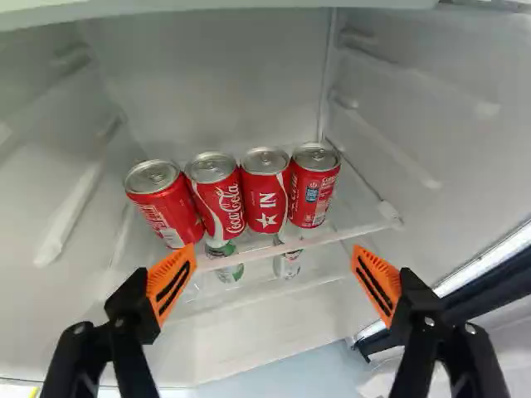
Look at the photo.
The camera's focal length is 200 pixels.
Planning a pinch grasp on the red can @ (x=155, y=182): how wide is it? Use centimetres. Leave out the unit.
5.3
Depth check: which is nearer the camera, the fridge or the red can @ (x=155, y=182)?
red can
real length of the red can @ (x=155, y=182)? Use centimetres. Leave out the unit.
10.7
